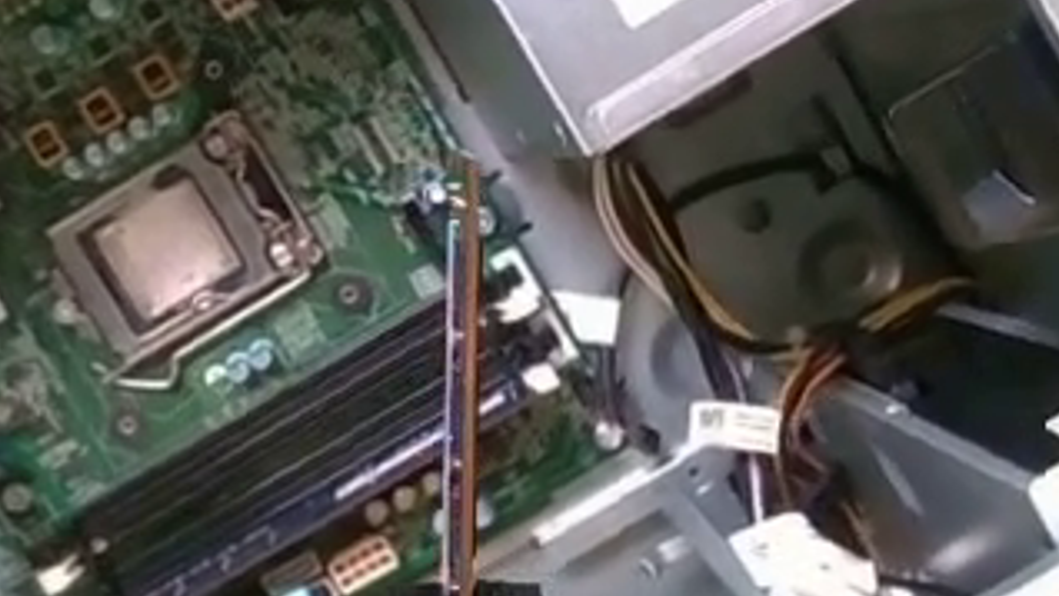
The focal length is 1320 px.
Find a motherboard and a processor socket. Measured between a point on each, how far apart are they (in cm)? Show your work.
Motherboard: at (8, 268), depth: about 38.1 cm
Processor socket: at (201, 241), depth: about 37.5 cm
Gap in the image plane: about 5.7 cm
Depth gap = 38.1 - 37.5 = 0.6 cm
Distance = sqrt(gap in the image plane^2 + depth gap^2) = sqrt(5.7^2 + 0.6^2) = 5.7 cm
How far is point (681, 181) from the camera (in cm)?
38.6
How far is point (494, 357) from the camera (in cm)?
36.4
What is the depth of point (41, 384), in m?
0.38
